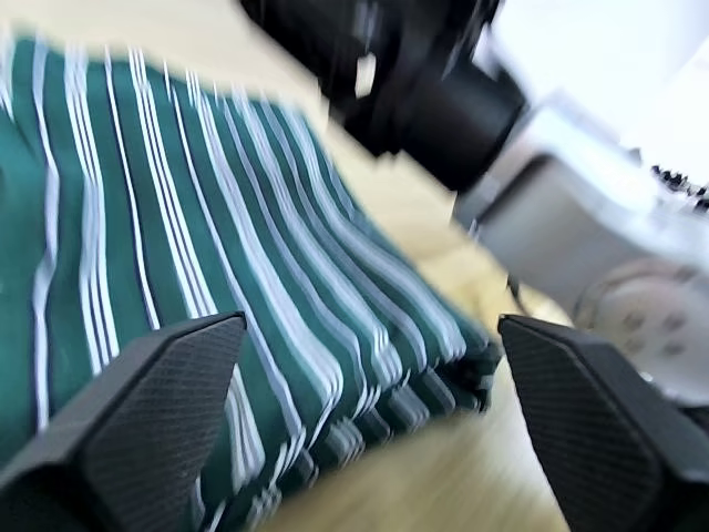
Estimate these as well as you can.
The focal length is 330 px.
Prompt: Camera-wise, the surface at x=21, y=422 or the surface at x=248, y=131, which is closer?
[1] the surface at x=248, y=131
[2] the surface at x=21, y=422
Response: 2

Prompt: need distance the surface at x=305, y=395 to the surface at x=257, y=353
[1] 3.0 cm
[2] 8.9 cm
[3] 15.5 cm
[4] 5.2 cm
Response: 1

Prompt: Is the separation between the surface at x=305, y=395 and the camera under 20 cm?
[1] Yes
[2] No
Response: 1

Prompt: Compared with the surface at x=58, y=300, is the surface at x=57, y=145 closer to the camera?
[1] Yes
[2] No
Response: 2

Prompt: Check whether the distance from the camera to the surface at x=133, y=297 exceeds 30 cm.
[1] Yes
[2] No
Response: 2

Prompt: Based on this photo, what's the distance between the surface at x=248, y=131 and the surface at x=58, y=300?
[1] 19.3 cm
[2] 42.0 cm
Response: 1

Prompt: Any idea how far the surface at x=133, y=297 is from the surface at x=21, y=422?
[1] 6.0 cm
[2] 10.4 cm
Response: 1

